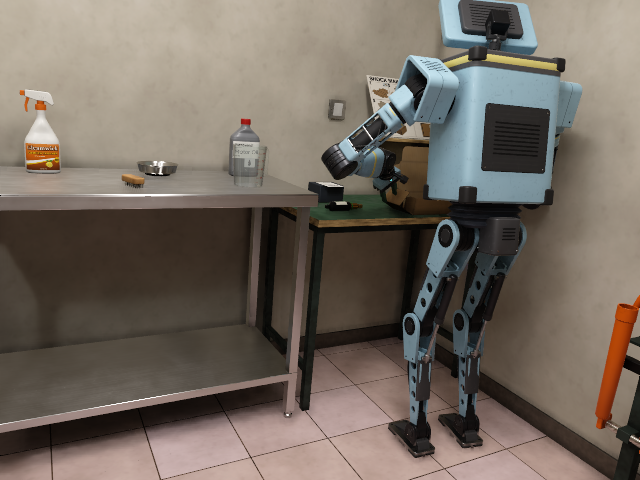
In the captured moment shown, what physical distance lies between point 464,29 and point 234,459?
5.348 ft

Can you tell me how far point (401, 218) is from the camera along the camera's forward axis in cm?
206.2

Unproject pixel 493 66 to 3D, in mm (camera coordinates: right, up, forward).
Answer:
(509, 509, 1535)

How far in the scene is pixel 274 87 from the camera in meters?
2.228

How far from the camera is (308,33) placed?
2237 millimetres

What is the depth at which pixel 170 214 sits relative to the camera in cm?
215.9

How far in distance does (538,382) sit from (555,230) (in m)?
0.626

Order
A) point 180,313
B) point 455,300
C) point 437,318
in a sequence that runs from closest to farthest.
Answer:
1. point 437,318
2. point 180,313
3. point 455,300

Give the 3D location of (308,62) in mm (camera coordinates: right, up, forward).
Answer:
(-50, 771, 2270)

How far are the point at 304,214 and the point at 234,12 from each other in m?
0.887

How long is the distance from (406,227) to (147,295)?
1118mm

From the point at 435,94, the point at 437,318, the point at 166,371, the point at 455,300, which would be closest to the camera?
the point at 435,94

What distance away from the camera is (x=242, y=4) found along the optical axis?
2080 mm

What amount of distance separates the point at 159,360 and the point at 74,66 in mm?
1124

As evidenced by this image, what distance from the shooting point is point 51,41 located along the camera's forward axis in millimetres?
1815

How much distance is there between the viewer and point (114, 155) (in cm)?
200.2

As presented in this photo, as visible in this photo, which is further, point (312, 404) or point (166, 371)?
point (312, 404)

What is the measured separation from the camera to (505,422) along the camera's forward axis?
7.083ft

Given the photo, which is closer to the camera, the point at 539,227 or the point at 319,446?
the point at 319,446

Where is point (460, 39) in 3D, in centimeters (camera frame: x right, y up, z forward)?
(45.6, 65.1, 169.6)

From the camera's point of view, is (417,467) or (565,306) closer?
(417,467)

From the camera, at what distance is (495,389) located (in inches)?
91.36

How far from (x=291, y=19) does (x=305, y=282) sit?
1.188 metres
